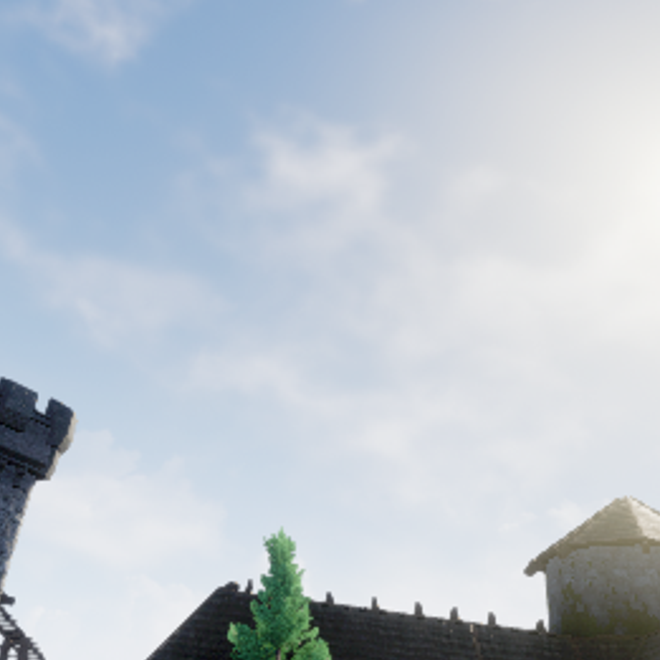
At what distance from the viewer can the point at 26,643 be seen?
38702mm

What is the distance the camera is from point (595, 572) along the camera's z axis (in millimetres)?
24655

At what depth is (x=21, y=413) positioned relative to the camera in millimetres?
35053

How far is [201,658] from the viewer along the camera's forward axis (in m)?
20.8

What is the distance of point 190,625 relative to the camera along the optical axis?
2161 centimetres

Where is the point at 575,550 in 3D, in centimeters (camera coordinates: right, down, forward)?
(772, 693, 2546)

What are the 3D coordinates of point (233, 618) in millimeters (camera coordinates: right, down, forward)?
(-2592, 7868, 22126)

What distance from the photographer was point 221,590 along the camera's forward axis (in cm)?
2292

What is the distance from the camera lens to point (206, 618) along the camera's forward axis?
864 inches

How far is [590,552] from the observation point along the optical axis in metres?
25.0

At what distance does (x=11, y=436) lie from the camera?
3497 centimetres

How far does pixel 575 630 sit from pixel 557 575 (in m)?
1.93

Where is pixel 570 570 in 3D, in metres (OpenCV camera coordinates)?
(7.54, 7.54, 25.38)
